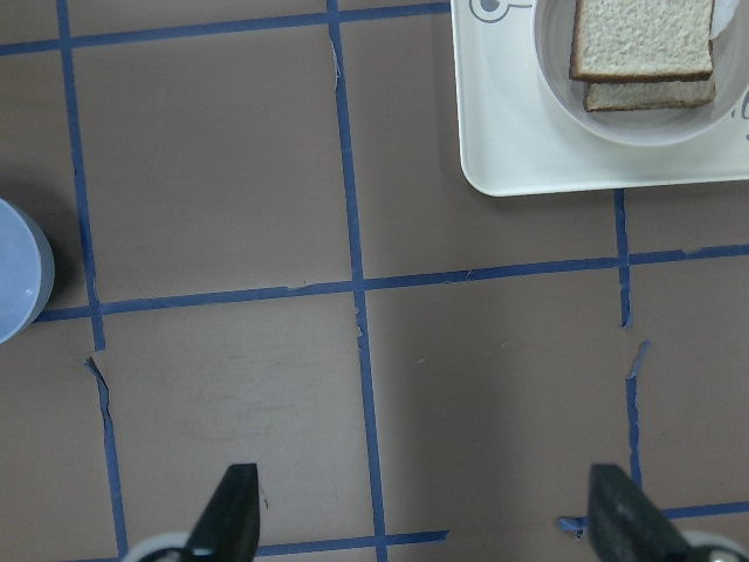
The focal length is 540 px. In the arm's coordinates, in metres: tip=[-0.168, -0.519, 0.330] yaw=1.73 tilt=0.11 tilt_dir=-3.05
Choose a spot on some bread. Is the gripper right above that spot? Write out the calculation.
Bread: pixel (641, 39)
Going straight down, the gripper lands at: (392, 344)
Offset right in the image: about 0.206 m
Offset up in the image: about 0.250 m
Image right, in the arm's axes = (cos(yaw), sin(yaw)) = (cos(1.73), sin(1.73)) = (-0.159, 0.987)
Image up, in the arm's axes = (-sin(yaw), cos(yaw)) = (-0.987, -0.159)
Move = offset right * image right + offset up * image up = 0.206 * (-0.159, 0.987) + 0.250 * (-0.987, -0.159) = (-0.280, 0.164) m
Goal = tip + move = (-0.168, -0.519) + (-0.280, 0.164) = (-0.448, -0.355) m
Distance to move = sqrt((-0.280)^2 + 0.164^2) = 0.324 m
Lined up (within 0.02 m)? 0.324 >= 0.02, so no
